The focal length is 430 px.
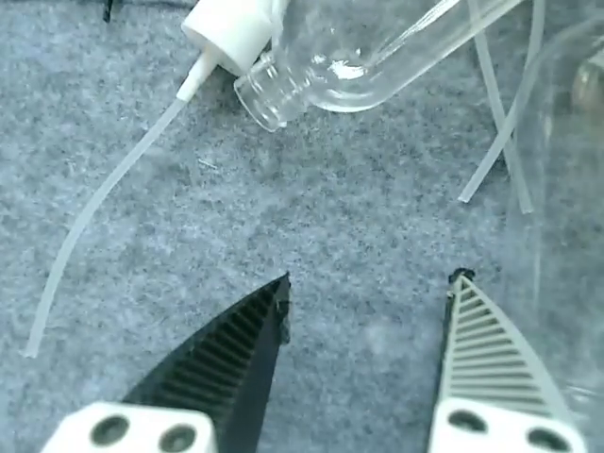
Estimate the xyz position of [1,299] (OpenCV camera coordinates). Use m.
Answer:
(-0.107, 0.026, 0.152)

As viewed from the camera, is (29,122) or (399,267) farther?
(29,122)

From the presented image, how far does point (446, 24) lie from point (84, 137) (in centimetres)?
12.5

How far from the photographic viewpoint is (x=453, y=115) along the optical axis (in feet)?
0.427

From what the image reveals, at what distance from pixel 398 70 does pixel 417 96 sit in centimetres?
1.0

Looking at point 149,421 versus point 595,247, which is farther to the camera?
point 595,247

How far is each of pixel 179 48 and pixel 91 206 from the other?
0.062m

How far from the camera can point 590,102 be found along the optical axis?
0.408ft

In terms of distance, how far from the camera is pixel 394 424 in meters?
0.130

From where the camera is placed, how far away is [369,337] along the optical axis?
13.2 cm

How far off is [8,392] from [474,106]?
0.183m

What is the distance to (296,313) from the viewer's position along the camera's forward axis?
0.445 feet

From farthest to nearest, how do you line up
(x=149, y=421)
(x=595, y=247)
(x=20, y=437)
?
(x=20, y=437) > (x=595, y=247) > (x=149, y=421)

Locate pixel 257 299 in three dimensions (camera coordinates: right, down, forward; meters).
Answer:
(-0.013, 0.021, 0.120)

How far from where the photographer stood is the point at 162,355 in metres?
0.142

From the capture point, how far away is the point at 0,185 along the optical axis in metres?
0.154

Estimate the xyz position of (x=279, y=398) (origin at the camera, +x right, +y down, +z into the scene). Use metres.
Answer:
(-0.007, 0.054, 0.136)

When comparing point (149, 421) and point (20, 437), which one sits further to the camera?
point (20, 437)

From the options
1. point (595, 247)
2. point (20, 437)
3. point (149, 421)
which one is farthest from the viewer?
point (20, 437)

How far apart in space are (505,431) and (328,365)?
70mm

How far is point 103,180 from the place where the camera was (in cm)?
14.7

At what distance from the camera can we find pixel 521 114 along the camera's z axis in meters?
0.127

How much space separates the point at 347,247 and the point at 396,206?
0.020 m
